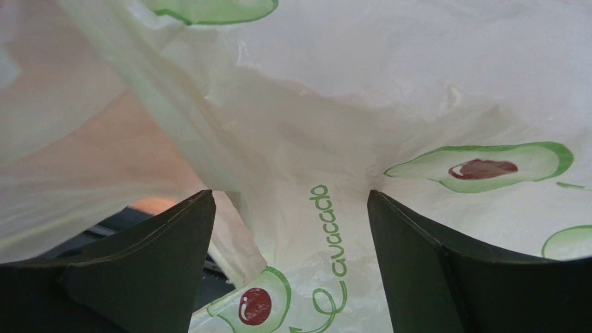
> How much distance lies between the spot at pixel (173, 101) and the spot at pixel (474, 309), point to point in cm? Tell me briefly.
About 16.3 centimetres.
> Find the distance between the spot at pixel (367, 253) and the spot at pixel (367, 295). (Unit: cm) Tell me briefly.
Close to 2.7 centimetres.
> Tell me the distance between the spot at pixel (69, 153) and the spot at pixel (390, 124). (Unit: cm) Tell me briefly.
Approximately 25.3 centimetres.
